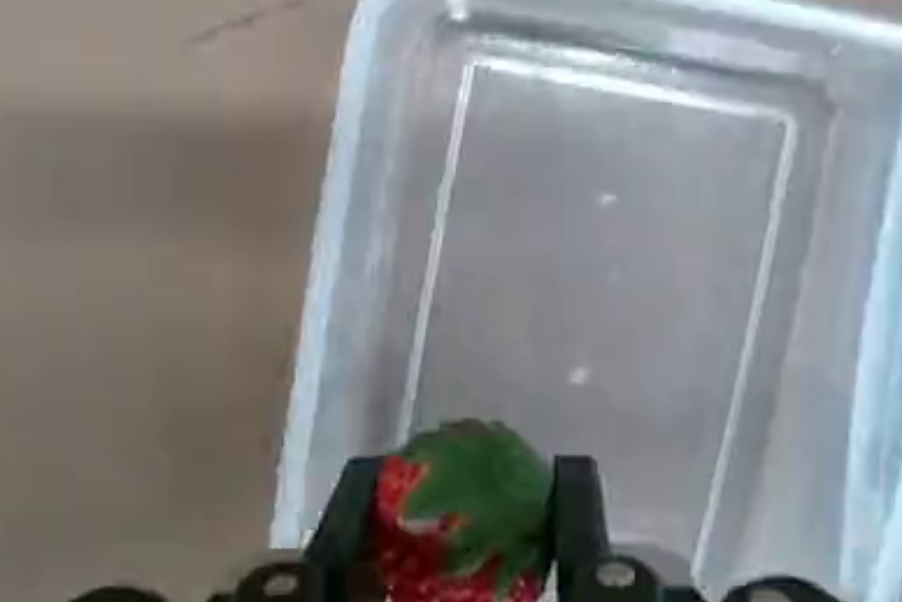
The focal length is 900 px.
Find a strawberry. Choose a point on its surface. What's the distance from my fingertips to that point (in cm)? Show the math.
Where the fingertips would meet: at (476, 496), depth ~ 15.6 cm
Strawberry: at (463, 491), depth ~ 12.9 cm
Forward = object depth - fingertip depth = 12.9 - 15.6 = -2.7 cm
Right of the fingertips ~ 0.0 cm
Down from the fingertips ~ -1.0 cm
Distance = sqrt(forward**2 + right**2 + down**2) = sqrt((-2.7)**2 + 0.0**2 + (-1.0)**2) = 2.9 cm
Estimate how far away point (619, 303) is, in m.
0.240
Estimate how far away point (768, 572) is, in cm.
24.5
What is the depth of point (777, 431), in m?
0.244
